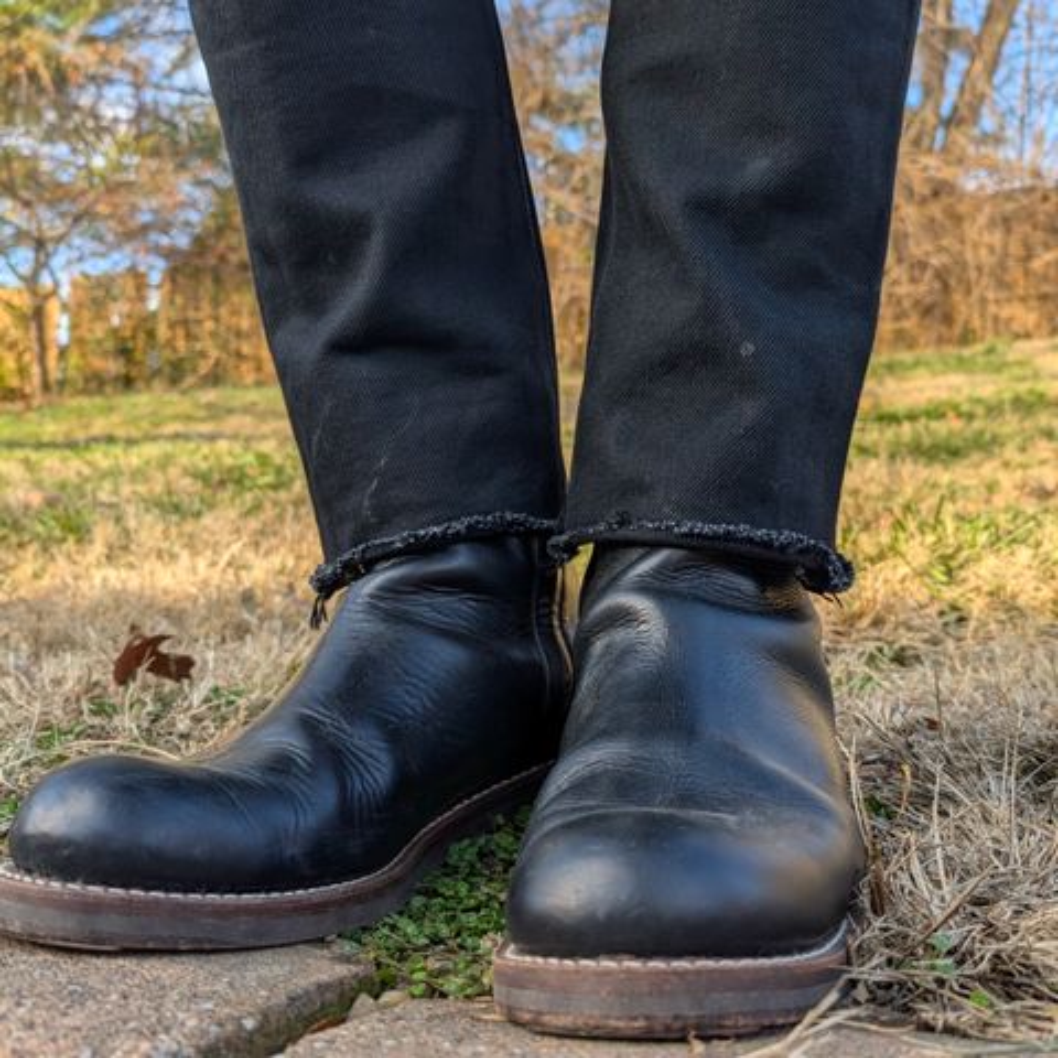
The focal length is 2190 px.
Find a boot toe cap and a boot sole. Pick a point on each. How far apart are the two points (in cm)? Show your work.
Boot toe cap: pixel (113, 827), depth ≈ 75.7 cm
Boot sole: pixel (666, 990), depth ≈ 69.1 cm
Difference across the image ≈ 19.2 cm
Depth difference = 75.7 − 69.1 = 6.6 cm
Total distance = √(difference across the image² + depth difference²) = √(19.2² + 6.6²) = 20.3 cm
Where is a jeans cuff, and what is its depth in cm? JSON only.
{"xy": [726, 538], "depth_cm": 81.5}
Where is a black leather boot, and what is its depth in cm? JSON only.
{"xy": [686, 812], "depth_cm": 72.9}
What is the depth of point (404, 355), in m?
0.886
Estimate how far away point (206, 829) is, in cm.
76.9
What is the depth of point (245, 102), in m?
0.881
